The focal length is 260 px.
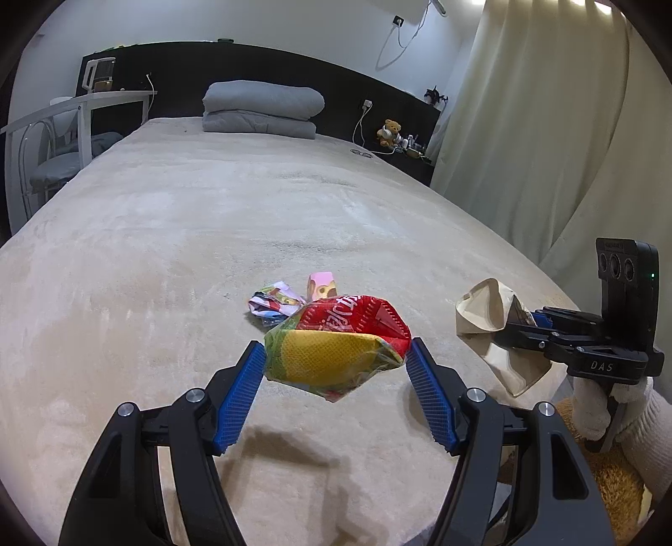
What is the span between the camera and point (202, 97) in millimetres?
1215

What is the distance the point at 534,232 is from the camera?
1164 mm

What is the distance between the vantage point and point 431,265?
45.3 cm

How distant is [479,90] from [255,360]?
2.294m

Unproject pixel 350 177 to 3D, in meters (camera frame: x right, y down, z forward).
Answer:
(0.036, -0.291, 0.694)

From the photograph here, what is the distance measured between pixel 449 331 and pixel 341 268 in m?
0.166

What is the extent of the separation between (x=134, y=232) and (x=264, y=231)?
0.617 feet

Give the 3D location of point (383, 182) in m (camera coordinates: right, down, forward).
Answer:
(0.174, -0.374, 0.928)

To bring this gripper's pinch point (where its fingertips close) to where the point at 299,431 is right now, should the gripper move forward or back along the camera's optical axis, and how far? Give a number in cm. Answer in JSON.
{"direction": "forward", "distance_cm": 4.8}

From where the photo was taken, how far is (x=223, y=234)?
312 millimetres

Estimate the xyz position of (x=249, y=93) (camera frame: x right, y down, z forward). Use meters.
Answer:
(-0.462, -0.984, 1.044)

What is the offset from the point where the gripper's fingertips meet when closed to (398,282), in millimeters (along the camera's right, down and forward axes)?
(84, -32, 221)

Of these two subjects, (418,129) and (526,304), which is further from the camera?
(418,129)

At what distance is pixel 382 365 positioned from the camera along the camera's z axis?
0.110 metres

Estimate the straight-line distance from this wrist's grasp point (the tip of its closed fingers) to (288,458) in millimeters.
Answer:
108

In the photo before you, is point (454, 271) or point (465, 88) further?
point (465, 88)

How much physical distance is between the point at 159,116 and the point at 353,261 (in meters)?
1.771

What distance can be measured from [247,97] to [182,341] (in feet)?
4.448

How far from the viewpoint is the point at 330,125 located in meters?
1.714

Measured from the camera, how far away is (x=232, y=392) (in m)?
0.079

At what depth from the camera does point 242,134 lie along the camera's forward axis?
3.501 ft

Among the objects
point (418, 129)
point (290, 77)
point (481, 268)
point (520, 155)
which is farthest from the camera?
point (418, 129)

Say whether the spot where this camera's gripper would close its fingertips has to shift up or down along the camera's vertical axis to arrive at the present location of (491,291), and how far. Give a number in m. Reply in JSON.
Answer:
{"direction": "up", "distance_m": 0.026}

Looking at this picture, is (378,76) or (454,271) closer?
(454,271)

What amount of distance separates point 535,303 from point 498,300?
50.7 cm

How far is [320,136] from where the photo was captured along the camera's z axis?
62.25 inches

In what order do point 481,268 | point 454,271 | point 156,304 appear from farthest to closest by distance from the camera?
point 481,268 > point 454,271 > point 156,304
